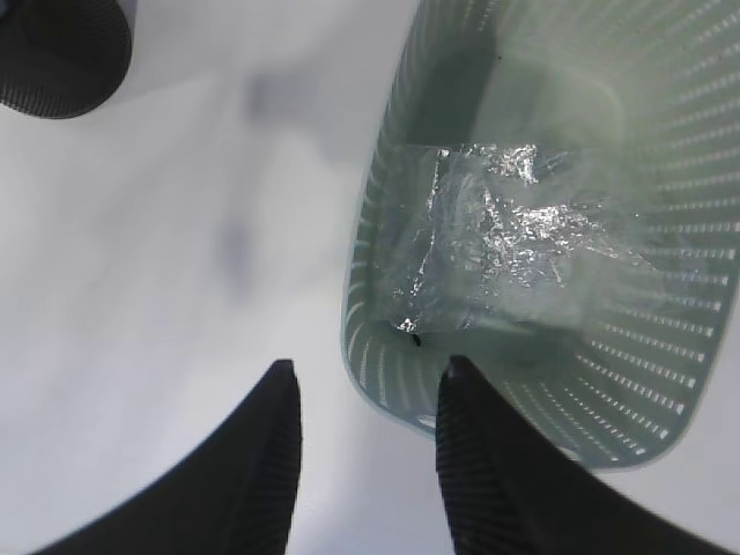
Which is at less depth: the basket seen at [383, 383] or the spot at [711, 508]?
The basket seen at [383, 383]
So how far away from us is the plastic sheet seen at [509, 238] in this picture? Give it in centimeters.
Approximately 27.4 cm
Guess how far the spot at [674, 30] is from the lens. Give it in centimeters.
Approximately 26.3 cm
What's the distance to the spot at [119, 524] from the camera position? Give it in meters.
Approximately 0.065 m
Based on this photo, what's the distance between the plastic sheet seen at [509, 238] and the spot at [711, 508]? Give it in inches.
Approximately 8.0 in
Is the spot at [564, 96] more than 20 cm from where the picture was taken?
Yes
